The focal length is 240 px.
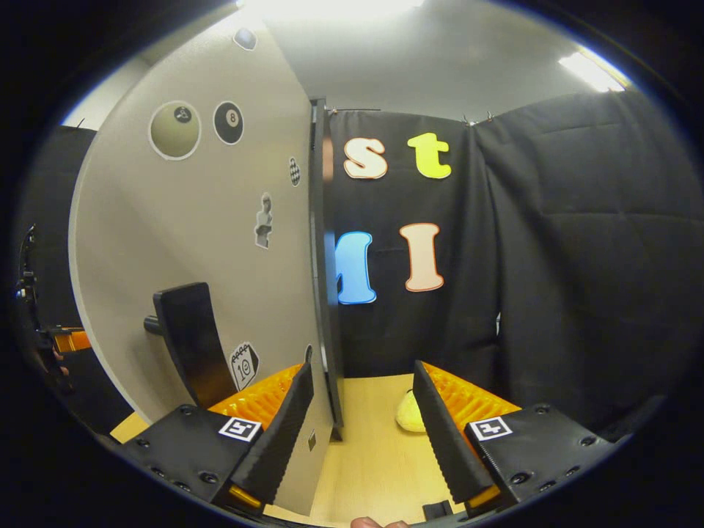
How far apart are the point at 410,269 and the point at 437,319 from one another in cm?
9.3

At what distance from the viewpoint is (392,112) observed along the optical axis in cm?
31.2

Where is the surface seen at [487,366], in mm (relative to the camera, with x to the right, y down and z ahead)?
(199, 172, 276)

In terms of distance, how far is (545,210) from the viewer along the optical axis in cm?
20.7

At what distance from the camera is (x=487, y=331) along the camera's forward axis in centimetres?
28.3

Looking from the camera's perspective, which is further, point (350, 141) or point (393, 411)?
point (350, 141)

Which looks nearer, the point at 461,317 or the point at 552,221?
the point at 552,221

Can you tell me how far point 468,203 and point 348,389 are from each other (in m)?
0.339

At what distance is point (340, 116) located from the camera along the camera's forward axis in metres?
0.303

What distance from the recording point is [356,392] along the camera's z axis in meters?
0.254

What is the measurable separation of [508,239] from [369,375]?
11.76 inches

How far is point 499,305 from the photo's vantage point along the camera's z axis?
0.274m

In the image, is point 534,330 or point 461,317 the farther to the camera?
point 461,317

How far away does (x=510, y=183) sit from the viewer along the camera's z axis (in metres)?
0.255

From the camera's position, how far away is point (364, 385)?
0.270 m

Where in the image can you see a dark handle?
(190, 340)

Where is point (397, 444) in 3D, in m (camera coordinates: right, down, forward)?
(0.041, 0.194, 0.157)

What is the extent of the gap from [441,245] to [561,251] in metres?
0.168
